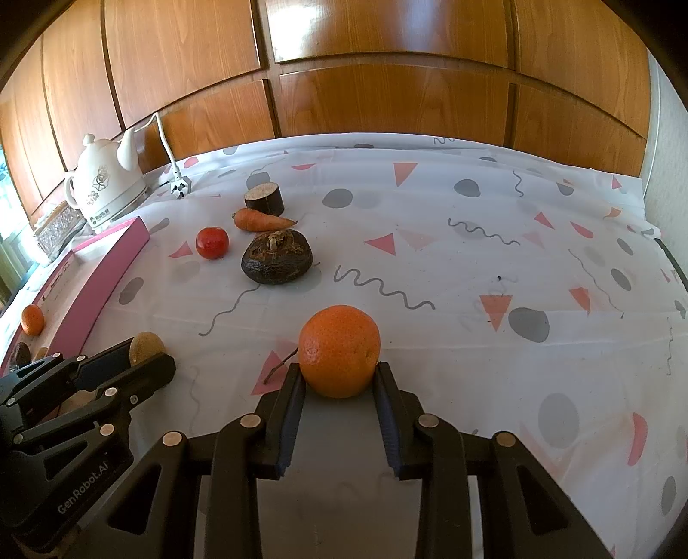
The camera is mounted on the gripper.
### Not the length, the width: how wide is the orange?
0.036 m

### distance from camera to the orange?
0.107 m

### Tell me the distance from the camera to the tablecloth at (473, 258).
0.178 m

